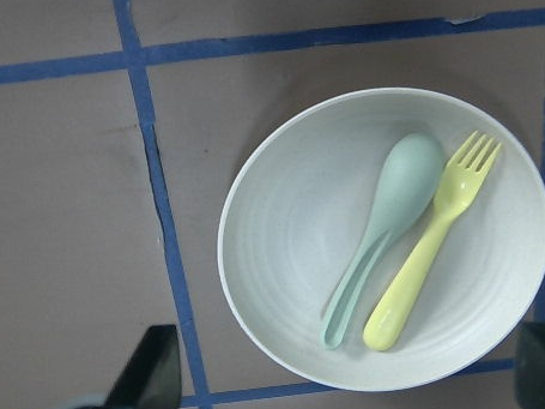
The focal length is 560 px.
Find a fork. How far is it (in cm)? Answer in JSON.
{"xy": [466, 172], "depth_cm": 33.2}
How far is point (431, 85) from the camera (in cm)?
32.6
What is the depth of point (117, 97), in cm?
31.7
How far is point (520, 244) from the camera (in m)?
0.349
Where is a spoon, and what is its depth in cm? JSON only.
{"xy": [412, 167], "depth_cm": 32.5}
